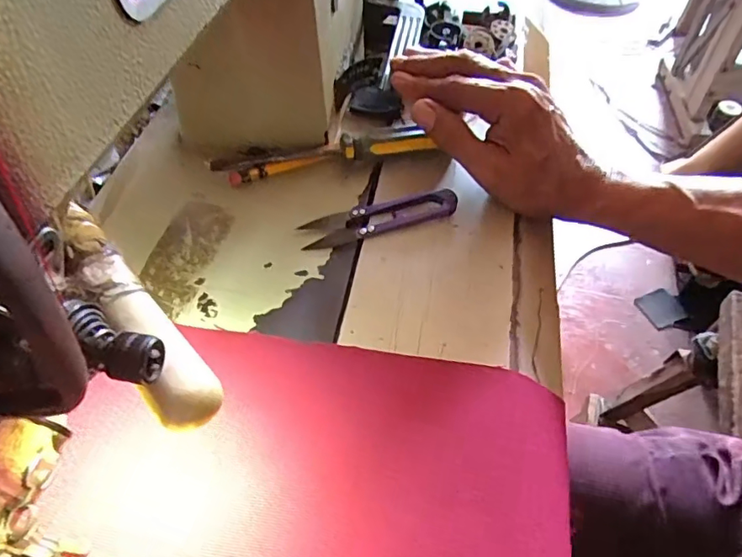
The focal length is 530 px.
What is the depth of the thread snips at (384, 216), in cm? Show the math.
Opposite edges: (302, 248), (457, 204)
Actual size ≈ 10.1 cm
Size in pixels = √((457 - 302)² + (248 - 204)²) = 161 px
Distance from the camera = focal length × actual size / size in pixels = 530 × 10.1 / 161 = 33.2 cm
